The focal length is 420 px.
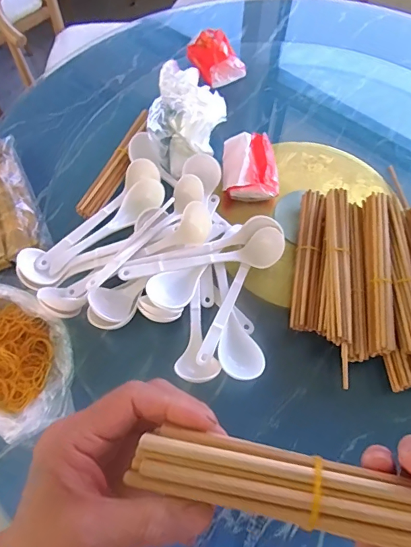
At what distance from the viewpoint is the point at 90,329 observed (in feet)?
2.467

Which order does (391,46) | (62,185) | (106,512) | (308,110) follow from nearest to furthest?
1. (106,512)
2. (62,185)
3. (308,110)
4. (391,46)

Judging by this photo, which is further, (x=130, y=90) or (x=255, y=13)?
(x=255, y=13)

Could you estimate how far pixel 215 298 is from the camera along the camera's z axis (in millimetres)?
726

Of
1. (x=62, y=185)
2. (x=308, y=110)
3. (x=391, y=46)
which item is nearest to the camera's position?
(x=62, y=185)

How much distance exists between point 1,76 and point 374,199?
157.3 cm

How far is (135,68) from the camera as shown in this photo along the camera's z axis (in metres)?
1.026

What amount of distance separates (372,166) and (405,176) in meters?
0.078

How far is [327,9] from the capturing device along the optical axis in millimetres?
1153

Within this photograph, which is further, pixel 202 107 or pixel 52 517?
pixel 202 107

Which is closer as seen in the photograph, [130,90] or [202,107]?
[202,107]

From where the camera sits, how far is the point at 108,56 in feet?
3.420

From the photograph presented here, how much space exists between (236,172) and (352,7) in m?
0.738

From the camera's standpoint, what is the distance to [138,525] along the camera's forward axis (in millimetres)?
216

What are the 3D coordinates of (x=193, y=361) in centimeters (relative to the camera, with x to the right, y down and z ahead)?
(-1.8, 13.8, 66.2)

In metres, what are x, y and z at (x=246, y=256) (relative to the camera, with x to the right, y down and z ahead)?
(0.072, -0.029, 0.748)

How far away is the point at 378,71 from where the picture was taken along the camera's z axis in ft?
3.440

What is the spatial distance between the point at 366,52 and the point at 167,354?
3.043 ft

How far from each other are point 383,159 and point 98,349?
0.703 meters

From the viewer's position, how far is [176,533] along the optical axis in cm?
21.6

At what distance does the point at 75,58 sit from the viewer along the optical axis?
102.7 centimetres

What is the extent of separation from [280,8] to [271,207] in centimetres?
65.0

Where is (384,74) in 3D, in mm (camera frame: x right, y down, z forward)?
(438, -487, 1040)
